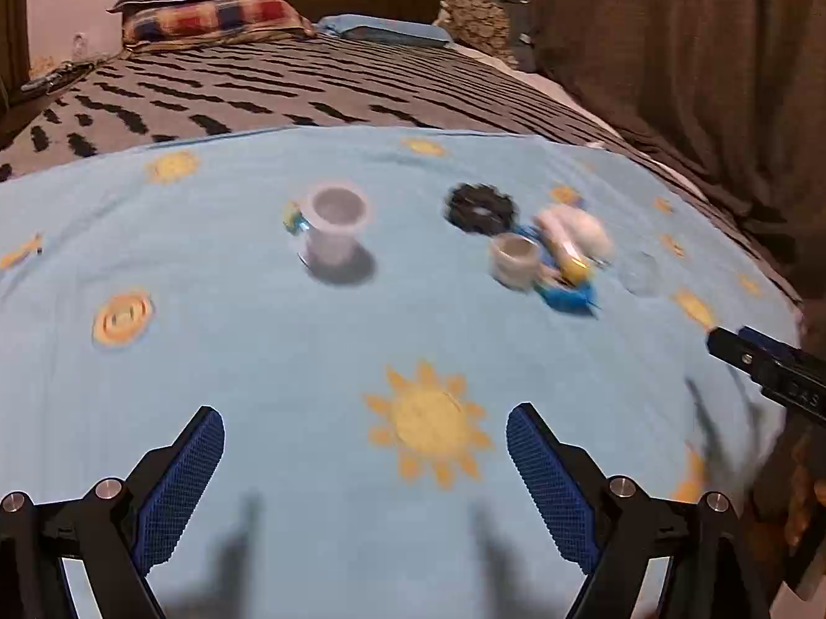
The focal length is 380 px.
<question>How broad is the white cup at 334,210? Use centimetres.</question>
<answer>Around 3.8 centimetres</answer>
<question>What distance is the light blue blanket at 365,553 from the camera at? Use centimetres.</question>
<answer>Around 13.4 centimetres</answer>
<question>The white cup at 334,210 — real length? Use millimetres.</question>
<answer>Around 56 millimetres</answer>
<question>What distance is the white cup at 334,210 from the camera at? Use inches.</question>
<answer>Around 9.7 inches</answer>
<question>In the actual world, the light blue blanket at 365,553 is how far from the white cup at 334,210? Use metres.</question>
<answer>Around 0.201 metres</answer>
